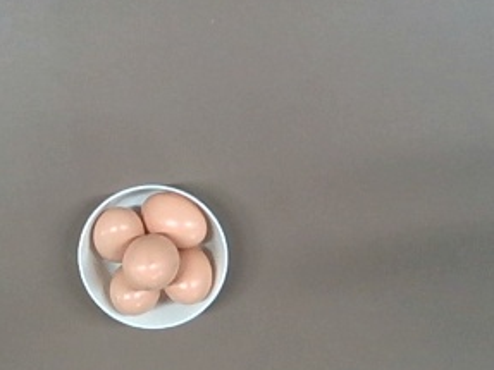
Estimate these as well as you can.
quick one: does the round white bowl at pixel <97, 271> move right or left to get to the orange-brown egg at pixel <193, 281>?
right
Is the round white bowl at pixel <97, 271> too wide to go between the gripper's fingers at their full opening of 21 centimeters? Return a boolean.
false
